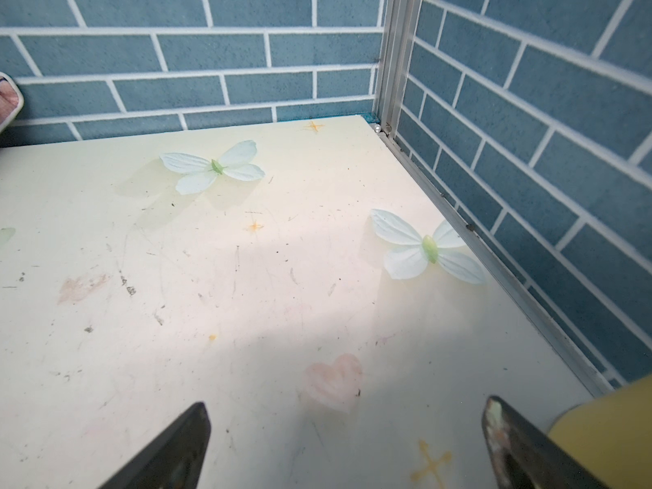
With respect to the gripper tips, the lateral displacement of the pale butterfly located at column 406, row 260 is 2.5 in to the right.
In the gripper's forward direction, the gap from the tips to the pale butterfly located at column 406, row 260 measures 6.1 in.
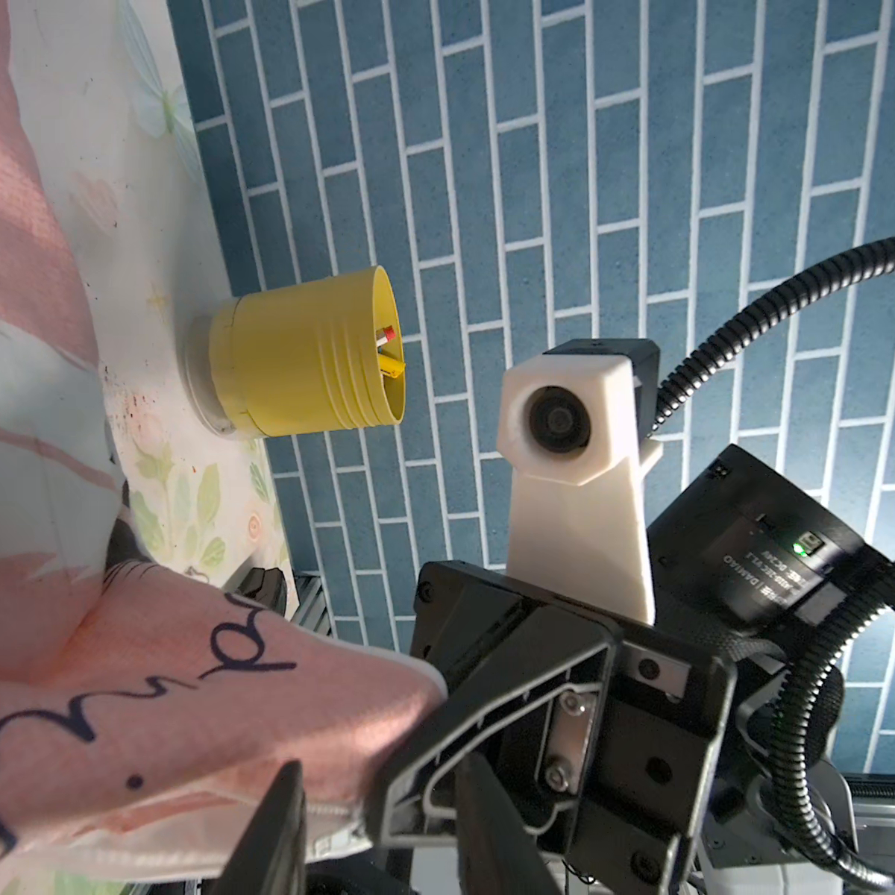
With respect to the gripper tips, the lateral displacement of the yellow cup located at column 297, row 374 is 2.6 in to the left.
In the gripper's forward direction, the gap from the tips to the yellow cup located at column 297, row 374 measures 11.7 in.
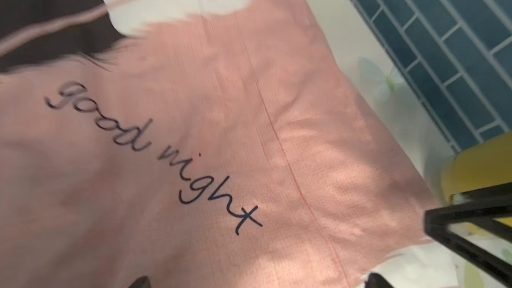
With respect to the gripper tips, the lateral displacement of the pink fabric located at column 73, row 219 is 4.5 in to the left.
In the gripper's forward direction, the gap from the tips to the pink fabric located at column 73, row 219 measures 2.2 in.
